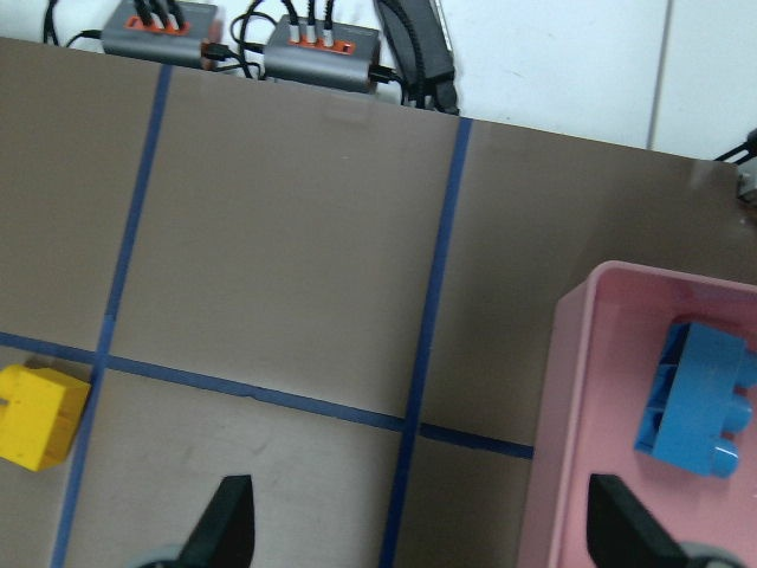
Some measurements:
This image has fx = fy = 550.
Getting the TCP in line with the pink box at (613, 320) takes 16 cm to the right and 1 cm up.
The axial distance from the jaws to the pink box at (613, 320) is 24 cm.
